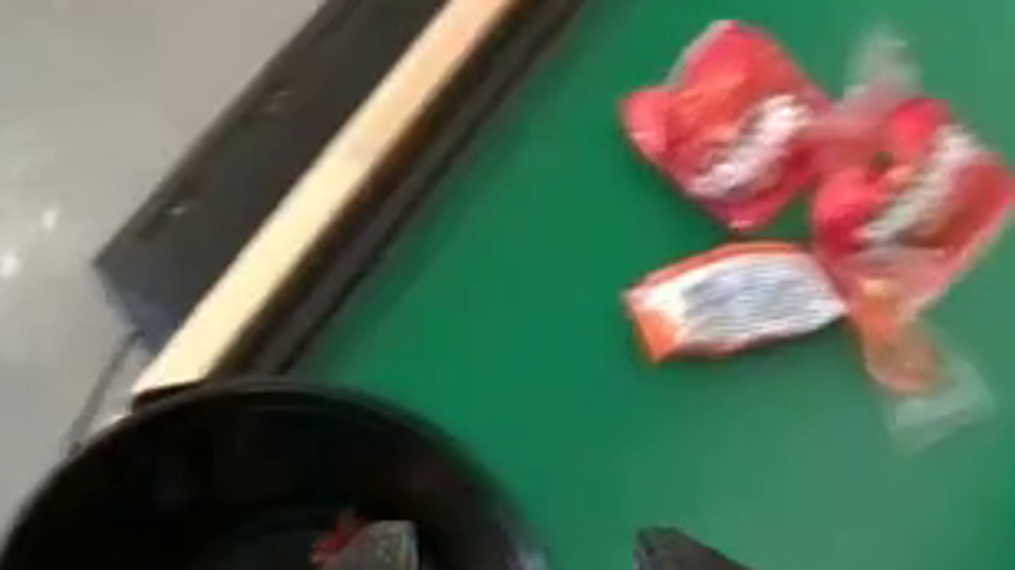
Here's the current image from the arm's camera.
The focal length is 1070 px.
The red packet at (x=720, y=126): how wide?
Somewhere near 6.9 cm.
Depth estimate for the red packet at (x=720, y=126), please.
Depth: 40.8 cm.
